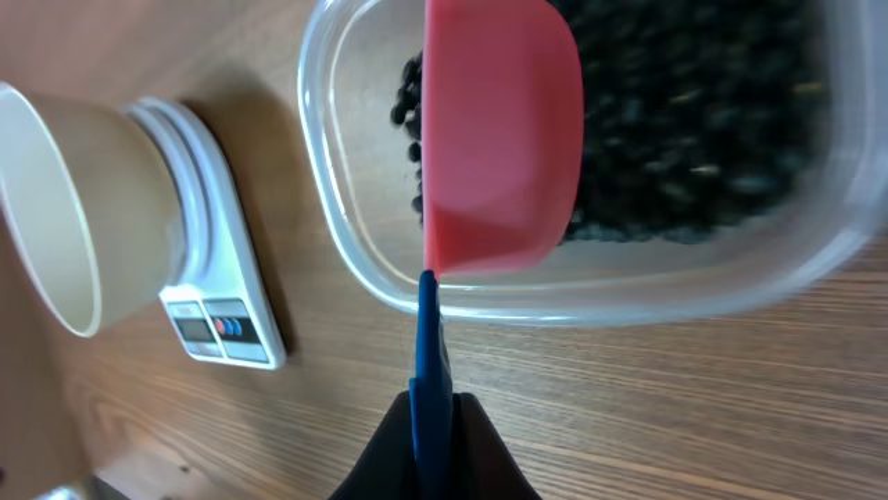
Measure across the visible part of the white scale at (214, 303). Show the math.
Actual size ≈ 21.7 cm
Edge pixels: (153, 99), (234, 364)
Apparent size = √((234 - 153)² + (364 - 99)²) = 277 px
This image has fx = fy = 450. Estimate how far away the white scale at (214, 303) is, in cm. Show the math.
Distance = focal length · actual size / apparent size = 450 · 21.7 / 277 = 35.3 cm
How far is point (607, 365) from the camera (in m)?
0.202
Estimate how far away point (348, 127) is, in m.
0.256
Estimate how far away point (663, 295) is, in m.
0.111
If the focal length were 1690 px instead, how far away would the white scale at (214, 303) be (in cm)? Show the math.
Distance = focal length · actual size / apparent size = 1690 · 21.7 / 277 = 132.4 cm
